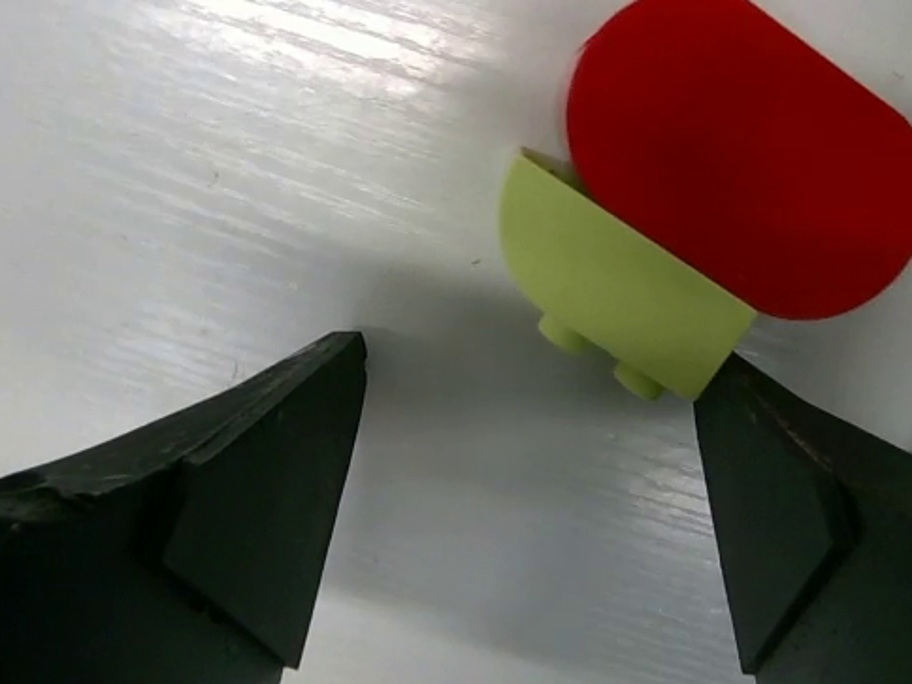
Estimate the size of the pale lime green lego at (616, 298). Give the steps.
Real size ≈ 4.5 cm
Opposite edges: (502, 211), (714, 372)
Apparent size = sqrt((714 - 502)^2 + (372 - 211)^2) = 266 px
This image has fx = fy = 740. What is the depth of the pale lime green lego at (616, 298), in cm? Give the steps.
Distance = focal length * real size / apparent size = 740 * 4.5 / 266 = 12.5 cm
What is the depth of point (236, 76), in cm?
14.0
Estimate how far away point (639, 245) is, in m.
0.123
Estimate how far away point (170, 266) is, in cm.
14.7
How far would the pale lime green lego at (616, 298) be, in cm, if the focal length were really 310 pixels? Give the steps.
Distance = focal length * real size / apparent size = 310 * 4.5 / 266 = 5.2 cm
